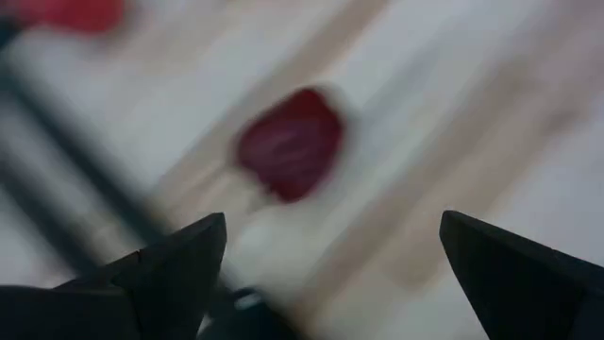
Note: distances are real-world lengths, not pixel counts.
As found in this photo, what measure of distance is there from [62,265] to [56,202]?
0.053m

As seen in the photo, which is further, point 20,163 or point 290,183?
point 20,163

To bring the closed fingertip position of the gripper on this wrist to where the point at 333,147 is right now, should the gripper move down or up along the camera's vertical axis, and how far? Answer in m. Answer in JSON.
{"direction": "up", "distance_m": 0.036}

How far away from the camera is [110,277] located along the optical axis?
0.063 m

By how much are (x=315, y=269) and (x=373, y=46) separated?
0.610 ft

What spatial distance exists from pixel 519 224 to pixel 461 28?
0.161m

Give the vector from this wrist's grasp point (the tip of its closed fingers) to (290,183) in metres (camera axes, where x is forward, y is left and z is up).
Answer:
(0.084, 0.019, 0.012)

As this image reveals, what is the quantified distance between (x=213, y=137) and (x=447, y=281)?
0.217 meters

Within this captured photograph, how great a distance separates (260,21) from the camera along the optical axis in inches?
10.21

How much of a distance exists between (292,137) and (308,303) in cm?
13.2

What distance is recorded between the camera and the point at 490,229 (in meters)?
0.087

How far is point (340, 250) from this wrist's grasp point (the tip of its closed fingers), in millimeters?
137

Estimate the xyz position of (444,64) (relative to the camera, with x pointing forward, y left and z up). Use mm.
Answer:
(245, -113, 88)

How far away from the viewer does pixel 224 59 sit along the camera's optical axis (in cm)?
25.9

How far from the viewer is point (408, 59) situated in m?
0.248

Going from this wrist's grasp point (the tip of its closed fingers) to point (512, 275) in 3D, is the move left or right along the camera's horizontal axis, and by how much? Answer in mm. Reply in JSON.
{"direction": "right", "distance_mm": 40}

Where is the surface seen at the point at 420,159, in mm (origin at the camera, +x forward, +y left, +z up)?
(240, -91, 11)

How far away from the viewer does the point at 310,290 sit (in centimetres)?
23.8

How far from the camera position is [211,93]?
0.257m

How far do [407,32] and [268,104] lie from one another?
5.05 inches

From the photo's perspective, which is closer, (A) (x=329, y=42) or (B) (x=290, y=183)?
(B) (x=290, y=183)

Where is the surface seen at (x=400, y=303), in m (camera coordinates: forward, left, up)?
(0.232, -0.073, -0.099)

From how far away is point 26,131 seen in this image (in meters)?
0.265

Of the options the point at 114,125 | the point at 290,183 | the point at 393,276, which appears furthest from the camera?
the point at 114,125

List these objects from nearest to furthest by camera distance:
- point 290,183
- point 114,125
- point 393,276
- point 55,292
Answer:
point 55,292, point 290,183, point 393,276, point 114,125

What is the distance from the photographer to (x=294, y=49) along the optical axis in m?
0.255
